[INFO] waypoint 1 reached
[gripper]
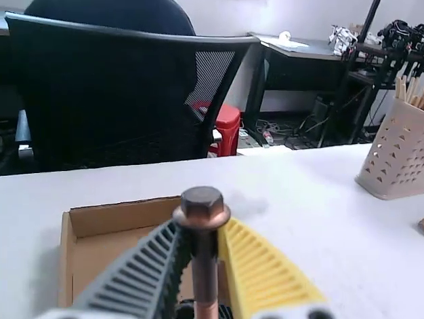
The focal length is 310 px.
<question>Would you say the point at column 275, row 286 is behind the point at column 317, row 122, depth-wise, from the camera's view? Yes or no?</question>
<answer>No</answer>
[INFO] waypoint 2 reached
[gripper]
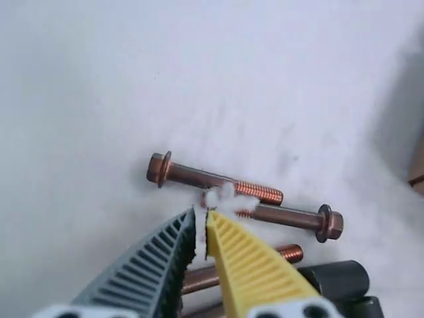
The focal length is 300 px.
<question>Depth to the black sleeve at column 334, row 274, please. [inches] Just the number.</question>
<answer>5.4</answer>
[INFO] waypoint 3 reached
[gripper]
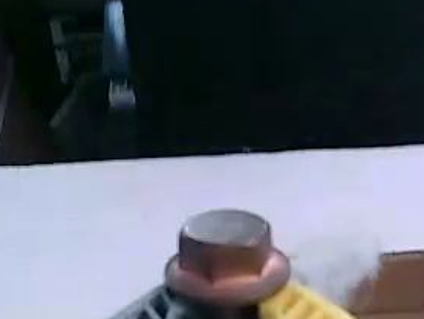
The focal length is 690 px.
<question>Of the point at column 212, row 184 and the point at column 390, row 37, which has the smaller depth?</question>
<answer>point at column 212, row 184</answer>
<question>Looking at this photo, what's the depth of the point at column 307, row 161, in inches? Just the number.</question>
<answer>18.8</answer>
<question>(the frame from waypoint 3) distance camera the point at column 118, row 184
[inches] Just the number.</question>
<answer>18.9</answer>
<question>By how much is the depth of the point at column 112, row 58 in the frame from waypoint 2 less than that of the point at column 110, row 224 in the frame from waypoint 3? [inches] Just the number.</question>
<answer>10.3</answer>
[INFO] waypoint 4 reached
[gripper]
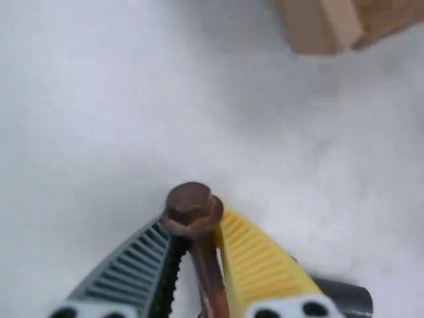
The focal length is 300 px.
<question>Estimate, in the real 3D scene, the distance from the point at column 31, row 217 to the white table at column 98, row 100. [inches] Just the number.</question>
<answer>2.8</answer>
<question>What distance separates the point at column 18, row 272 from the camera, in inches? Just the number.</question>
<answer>6.2</answer>
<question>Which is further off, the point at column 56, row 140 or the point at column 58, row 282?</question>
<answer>point at column 58, row 282</answer>
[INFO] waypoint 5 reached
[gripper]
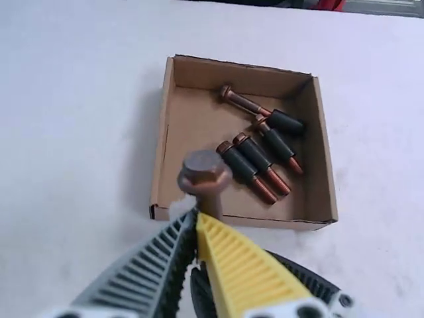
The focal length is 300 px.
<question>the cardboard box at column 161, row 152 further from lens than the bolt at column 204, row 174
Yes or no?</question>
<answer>Yes</answer>
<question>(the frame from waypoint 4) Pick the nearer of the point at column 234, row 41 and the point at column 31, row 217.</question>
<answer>point at column 234, row 41</answer>
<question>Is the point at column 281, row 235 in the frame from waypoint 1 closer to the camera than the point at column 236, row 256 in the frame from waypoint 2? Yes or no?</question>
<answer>No</answer>
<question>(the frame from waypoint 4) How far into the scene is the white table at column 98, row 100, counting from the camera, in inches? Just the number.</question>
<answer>4.7</answer>
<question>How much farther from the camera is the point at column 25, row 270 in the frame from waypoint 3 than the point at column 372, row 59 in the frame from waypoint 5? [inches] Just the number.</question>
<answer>2.4</answer>
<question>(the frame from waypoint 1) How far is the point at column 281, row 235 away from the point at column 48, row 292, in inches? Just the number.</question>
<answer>10.6</answer>
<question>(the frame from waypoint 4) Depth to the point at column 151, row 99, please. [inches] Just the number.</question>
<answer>4.6</answer>
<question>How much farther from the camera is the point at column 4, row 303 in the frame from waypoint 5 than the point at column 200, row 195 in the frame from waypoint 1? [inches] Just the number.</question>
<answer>4.5</answer>
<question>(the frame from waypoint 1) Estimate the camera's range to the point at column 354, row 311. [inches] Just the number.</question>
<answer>12.3</answer>
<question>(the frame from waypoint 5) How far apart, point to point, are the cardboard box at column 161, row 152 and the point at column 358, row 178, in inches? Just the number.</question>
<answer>7.6</answer>
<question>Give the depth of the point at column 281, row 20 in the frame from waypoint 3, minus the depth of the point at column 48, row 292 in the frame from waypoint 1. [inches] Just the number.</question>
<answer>15.7</answer>
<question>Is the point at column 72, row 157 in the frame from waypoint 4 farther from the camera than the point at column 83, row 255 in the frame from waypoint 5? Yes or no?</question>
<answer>No</answer>
